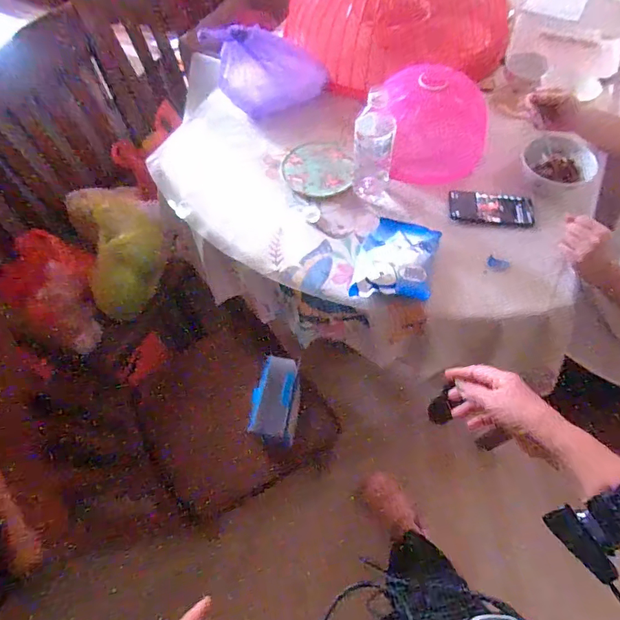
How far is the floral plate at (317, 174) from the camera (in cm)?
86.3
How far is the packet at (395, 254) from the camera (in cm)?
73.0
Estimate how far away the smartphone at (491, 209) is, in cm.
79.6
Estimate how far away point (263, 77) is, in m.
0.849
